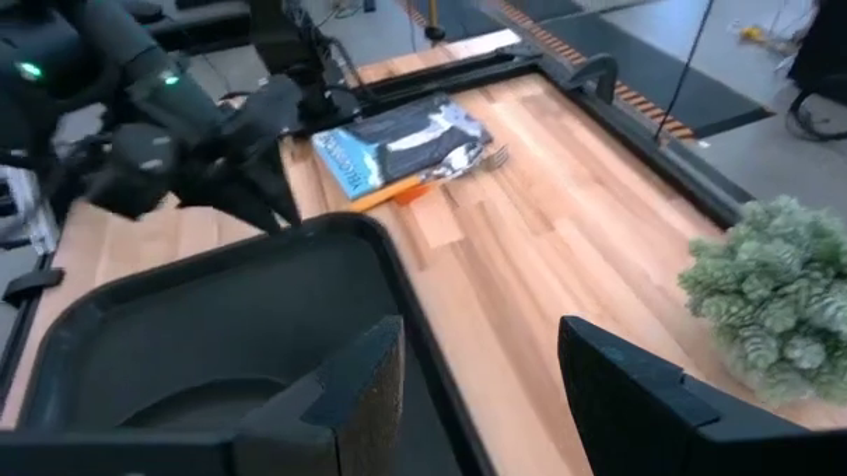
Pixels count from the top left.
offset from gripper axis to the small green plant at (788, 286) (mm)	right: 225, then down: 72
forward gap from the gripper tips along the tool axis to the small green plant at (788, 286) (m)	0.185
